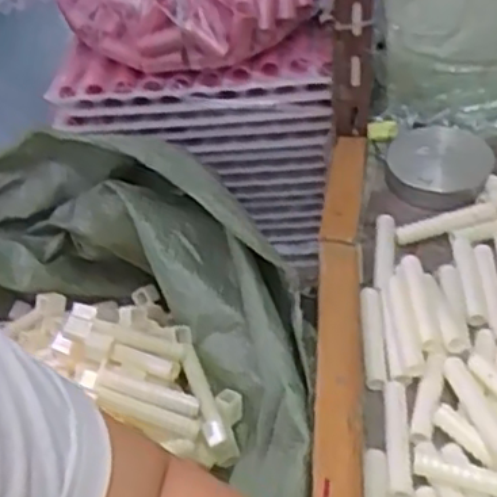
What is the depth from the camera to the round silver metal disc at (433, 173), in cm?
68.6
